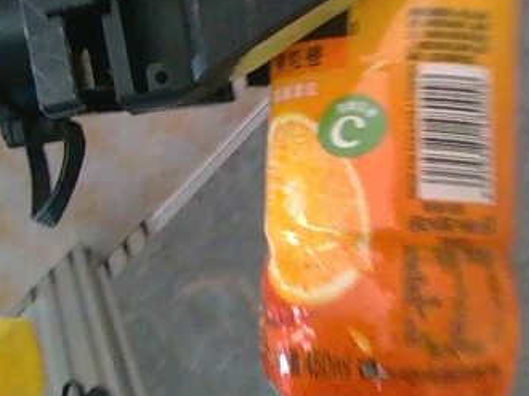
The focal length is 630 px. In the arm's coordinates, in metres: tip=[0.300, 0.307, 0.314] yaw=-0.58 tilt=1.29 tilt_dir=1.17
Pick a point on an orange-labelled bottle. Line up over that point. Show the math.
Orange-labelled bottle: pixel (393, 215)
Spot straight below the gripper: below the image
Gap right in the image ≈ -0.007 m
Gap up in the image ≈ 0.044 m
Image right, in the arm's axes = (cos(yaw), sin(yaw)) = (cos(-0.58), sin(-0.58)) = (0.836, -0.548)
Image up, in the arm's axes = (-sin(yaw), cos(yaw)) = (0.548, 0.836)
Move = gap right × image right + gap up × image up = -0.007 × (0.836, -0.548) + 0.044 × (0.548, 0.836) = (0.018, 0.041) m
Goal = tip + move = (0.300, 0.307) + (0.018, 0.041) = (0.318, 0.348) m
Length of the move = √(0.018² + 0.041²) = 0.045 m
Lined up already (within 0.02 m)? 0.045 ≥ 0.02, so no
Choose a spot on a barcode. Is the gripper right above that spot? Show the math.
Barcode: pixel (452, 135)
Spot straight below the gripper: below the image
Gap right in the image ≈ 0.009 m
Gap up in the image ≈ 0.062 m
Image right, in the arm's axes = (cos(yaw), sin(yaw)) = (cos(-0.58), sin(-0.58)) = (0.836, -0.548)
Image up, in the arm's axes = (-sin(yaw), cos(yaw)) = (0.548, 0.836)
Move = gap right × image right + gap up × image up = 0.009 × (0.836, -0.548) + 0.062 × (0.548, 0.836) = (0.041, 0.047) m
Goal = tip + move = (0.300, 0.307) + (0.041, 0.047) = (0.341, 0.354) m
Length of the move = √(0.041² + 0.047²) = 0.062 m
Lined up (within 0.02 m)? 0.062 ≥ 0.02, so no
